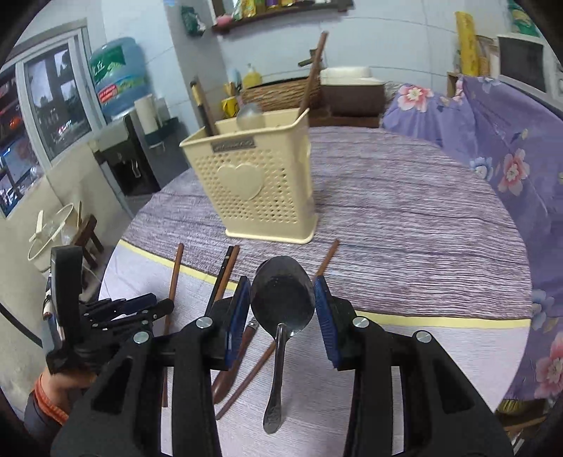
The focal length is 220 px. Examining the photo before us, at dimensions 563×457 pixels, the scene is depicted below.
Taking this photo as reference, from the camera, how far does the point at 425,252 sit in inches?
8.83

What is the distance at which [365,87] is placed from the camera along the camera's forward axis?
0.57m

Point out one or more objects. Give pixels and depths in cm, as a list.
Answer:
- steel spoon [281,302]: 11.0 cm
- cream perforated utensil holder [253,186]: 23.5 cm

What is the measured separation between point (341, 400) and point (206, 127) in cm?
34.1

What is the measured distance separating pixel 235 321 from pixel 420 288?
20.5 centimetres

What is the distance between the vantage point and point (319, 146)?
0.50 metres

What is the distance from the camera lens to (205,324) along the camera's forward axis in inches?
2.99

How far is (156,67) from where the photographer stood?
70.4cm

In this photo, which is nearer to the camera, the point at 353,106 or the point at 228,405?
the point at 228,405

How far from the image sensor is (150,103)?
26.46 inches

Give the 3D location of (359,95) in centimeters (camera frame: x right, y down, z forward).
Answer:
(25.9, -44.3, 59.6)

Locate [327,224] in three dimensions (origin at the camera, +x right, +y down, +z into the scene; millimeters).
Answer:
(63, -4, 301)

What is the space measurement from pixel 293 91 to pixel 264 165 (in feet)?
2.22

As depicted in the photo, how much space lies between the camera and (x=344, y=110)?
2.197ft

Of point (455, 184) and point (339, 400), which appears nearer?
point (339, 400)

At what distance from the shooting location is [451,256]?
206mm

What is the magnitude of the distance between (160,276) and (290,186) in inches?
9.34

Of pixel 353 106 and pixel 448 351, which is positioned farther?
pixel 353 106
